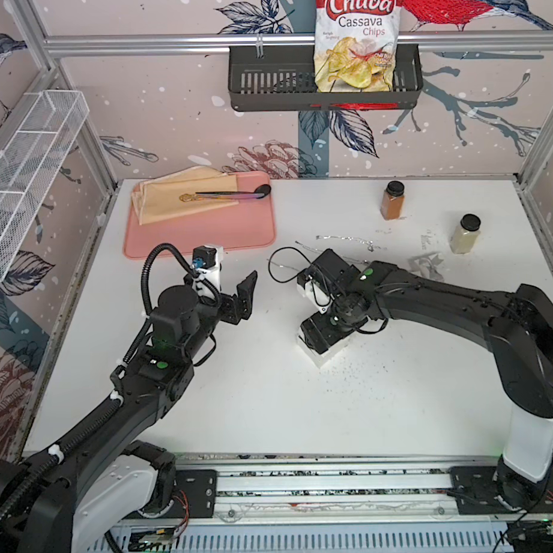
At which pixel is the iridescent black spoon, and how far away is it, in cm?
(264, 191), 118.9 cm
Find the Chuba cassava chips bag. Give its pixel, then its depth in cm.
(358, 7), 84.5 cm
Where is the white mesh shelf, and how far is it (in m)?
(10, 181), 0.801 m
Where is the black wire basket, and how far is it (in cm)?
(263, 78), 95.5 cm
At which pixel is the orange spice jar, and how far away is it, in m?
(392, 203), 1.104 m
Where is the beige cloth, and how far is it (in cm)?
(157, 200), 118.5 cm
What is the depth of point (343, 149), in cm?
120.1
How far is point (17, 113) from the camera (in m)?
0.862
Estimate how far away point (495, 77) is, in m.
1.038
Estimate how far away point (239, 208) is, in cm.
115.7
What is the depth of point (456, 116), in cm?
113.2
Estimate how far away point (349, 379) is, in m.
0.872
